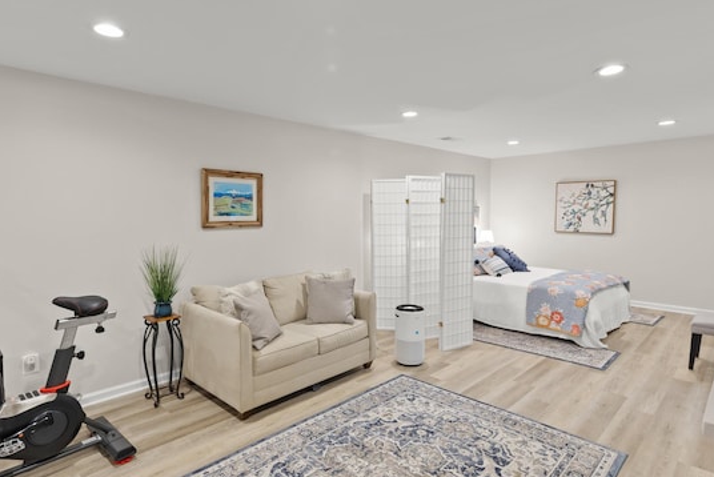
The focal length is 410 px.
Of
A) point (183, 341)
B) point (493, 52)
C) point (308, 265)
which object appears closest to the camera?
point (493, 52)

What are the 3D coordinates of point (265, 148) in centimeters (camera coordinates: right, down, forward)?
(-91, -89, 395)

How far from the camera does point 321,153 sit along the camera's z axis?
4528 mm

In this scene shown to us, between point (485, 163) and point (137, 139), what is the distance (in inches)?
233

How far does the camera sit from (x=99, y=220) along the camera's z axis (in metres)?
2.93

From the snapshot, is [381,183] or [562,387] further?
[381,183]

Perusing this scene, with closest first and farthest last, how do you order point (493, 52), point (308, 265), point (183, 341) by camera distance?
1. point (493, 52)
2. point (183, 341)
3. point (308, 265)

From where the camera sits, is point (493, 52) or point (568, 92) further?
point (568, 92)

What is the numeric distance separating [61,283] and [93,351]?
57 centimetres

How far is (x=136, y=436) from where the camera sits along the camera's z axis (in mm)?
2604

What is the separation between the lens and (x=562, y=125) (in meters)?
4.65

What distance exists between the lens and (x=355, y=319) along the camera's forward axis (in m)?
3.84

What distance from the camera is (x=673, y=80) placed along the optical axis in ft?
10.1

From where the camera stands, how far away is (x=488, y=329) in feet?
16.9

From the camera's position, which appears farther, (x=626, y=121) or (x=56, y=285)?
(x=626, y=121)

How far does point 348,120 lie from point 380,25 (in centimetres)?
207

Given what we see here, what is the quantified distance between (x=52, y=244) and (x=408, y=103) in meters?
2.99

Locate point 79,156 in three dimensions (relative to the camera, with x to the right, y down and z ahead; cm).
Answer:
(-200, -59, 281)

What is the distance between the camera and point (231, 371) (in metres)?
2.85

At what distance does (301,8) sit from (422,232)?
3331mm

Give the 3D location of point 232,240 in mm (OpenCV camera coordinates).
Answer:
(-1172, 15, 3749)

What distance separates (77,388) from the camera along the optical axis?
292cm

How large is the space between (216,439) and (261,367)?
520 millimetres
